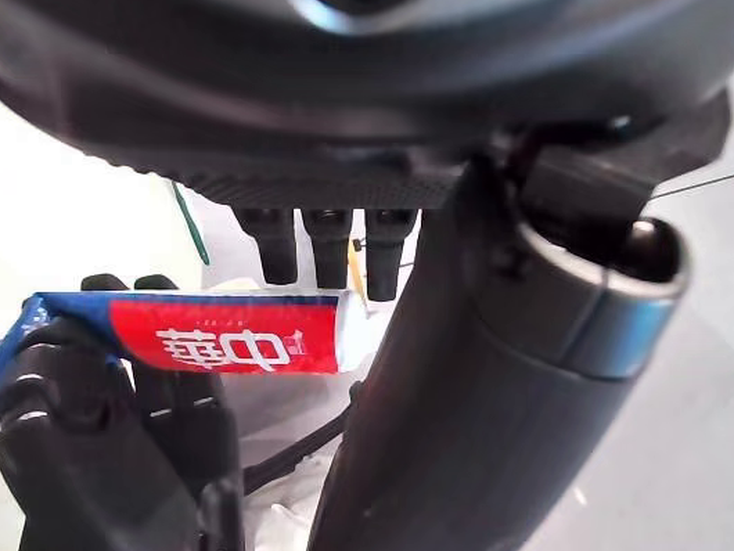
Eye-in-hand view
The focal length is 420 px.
Going by depth from the camera, is the surface at 377,25 the nearer one relative to the surface at 346,507? Return a boolean. Answer: true
Going by depth from the camera, is the surface at 691,85 the nearer one relative to the surface at 236,303? Return a boolean. Answer: true
Going by depth from the camera, is the surface at 220,184 the nearer one relative to the surface at 208,11? Return a boolean. Answer: false
How far is the surface at 481,370 from me, looking through this camera? Answer: 5.9cm
